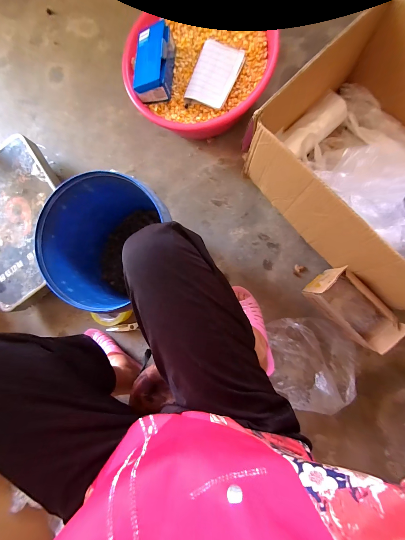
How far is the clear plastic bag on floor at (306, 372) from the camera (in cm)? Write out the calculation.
Edge pixels: (311, 317), (311, 412)
Actual size ~ 22.2 cm
Size in the image = 412 - 317 = 95 px
Focal length ~ 230 px
Depth = focal length * actual size / size in the image = 230 * 22.2 / 95 = 53.7 cm
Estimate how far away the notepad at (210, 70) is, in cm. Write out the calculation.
Edge pixels: (226, 45), (202, 104)
Actual size ~ 15.2 cm
Size in the image = sqrt((226 - 202)**2 + (104 - 45)**2) = 64 px
Depth = focal length * actual size / size in the image = 230 * 15.2 / 64 = 54.6 cm
